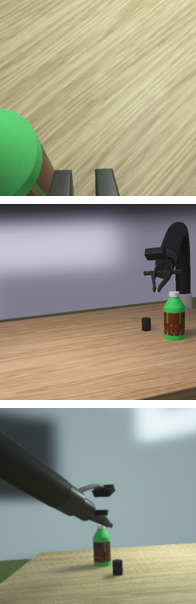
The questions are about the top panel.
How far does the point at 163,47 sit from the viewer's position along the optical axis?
325mm

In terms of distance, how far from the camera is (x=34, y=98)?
29.1 centimetres

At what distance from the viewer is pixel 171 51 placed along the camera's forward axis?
1.055 feet

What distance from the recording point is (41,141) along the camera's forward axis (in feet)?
0.86

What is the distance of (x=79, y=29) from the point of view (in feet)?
1.15

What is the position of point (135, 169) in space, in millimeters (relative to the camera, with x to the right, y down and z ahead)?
(34, 66, 243)

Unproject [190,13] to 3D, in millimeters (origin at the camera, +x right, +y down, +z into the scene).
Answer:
(121, -111, 357)

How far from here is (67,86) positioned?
0.30 meters

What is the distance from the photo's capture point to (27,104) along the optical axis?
286 millimetres

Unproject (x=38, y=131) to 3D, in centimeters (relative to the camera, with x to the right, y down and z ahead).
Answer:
(-6.1, 3.5, 26.8)

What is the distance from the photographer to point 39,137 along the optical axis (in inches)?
10.40

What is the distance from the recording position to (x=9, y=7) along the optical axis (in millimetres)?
381
